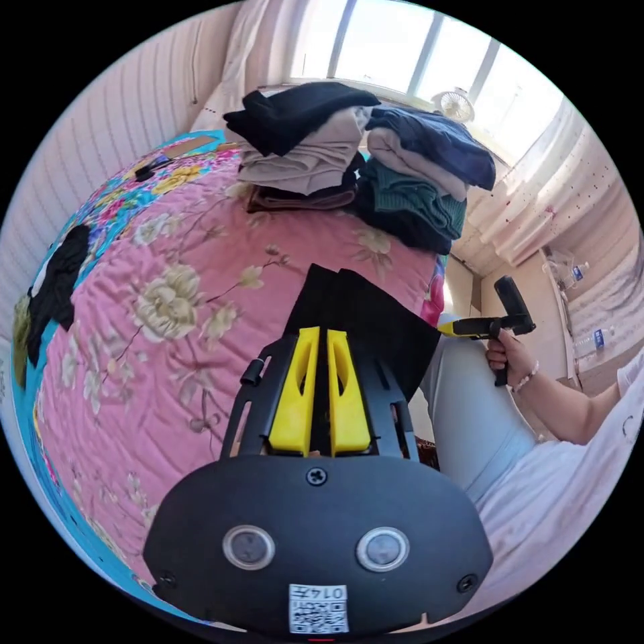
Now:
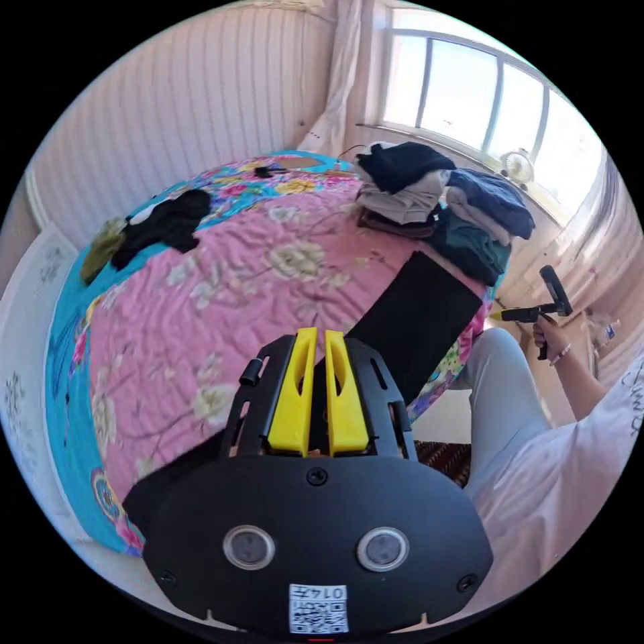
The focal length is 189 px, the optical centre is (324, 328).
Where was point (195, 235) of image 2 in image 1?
[72, 298]
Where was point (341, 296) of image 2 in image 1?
[228, 352]
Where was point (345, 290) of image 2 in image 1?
[232, 339]
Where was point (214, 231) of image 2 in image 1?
[87, 285]
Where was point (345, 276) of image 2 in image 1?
[231, 312]
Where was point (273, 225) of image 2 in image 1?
[139, 252]
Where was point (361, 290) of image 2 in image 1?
[256, 330]
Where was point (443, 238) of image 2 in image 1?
[371, 203]
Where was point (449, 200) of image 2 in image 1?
[372, 147]
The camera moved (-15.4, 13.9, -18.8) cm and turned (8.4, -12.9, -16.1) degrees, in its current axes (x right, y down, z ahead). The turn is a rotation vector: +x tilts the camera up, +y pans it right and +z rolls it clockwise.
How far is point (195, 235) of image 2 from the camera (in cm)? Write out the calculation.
Same point in image 1: (72, 298)
Lens distortion: too large to triangulate
Depth by eye ≈ 64.9 cm
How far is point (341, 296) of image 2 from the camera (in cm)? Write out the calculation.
Same point in image 1: (228, 352)
Lens distortion: too large to triangulate
Depth by eye ≈ 52.5 cm
